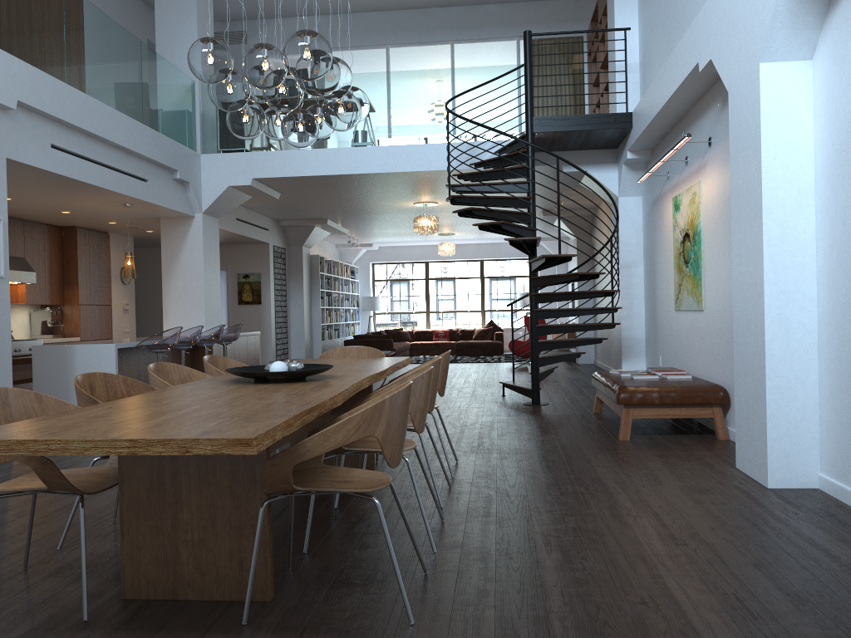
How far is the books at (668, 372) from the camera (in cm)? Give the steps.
Edge pixels: (651, 371), (686, 372)
Real size ≈ 32.7 cm
Size in the image = sqrt((686 - 651)^2 + (372 - 371)^2) = 35 px
Focal length ≈ 740 px
Depth = focal length * real size / size in the image = 740 * 32.7 / 35 = 691.4 cm
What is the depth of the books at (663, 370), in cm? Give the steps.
Edge pixels: (648, 370), (681, 370)
Real size ≈ 33.6 cm
Size in the image = 681 - 648 = 33 px
Depth = focal length * real size / size in the image = 740 * 33.6 / 33 = 753.5 cm
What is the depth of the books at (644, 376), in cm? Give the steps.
Edge pixels: (630, 377), (659, 377)
Real size ≈ 26.2 cm
Size in the image = 659 - 630 = 29 px
Depth = focal length * real size / size in the image = 740 * 26.2 / 29 = 668.6 cm
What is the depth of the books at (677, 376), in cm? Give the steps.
Edge pixels: (663, 377), (692, 377)
Real size ≈ 26.9 cm
Size in the image = 692 - 663 = 29 px
Depth = focal length * real size / size in the image = 740 * 26.9 / 29 = 686.4 cm
